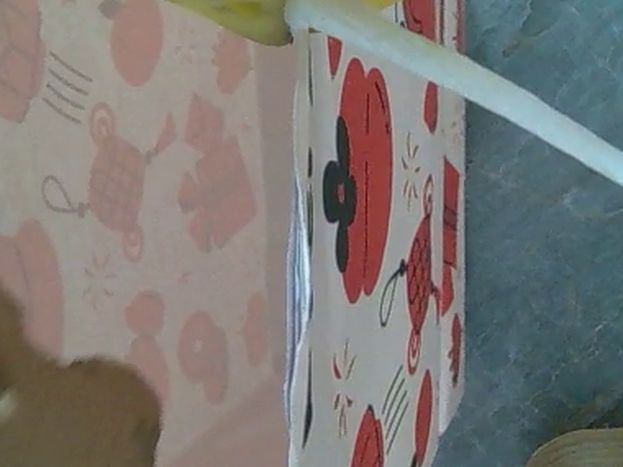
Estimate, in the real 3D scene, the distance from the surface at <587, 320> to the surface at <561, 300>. About 0.017 meters
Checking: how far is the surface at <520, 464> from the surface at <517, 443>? About 0.014 meters
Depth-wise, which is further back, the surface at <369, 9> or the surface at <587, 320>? The surface at <587, 320>
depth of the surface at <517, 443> About 0.373 meters
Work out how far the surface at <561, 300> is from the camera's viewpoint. About 0.348 meters
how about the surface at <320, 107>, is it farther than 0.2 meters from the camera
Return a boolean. False
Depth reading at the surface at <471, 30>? About 0.328 meters
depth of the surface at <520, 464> About 0.376 meters
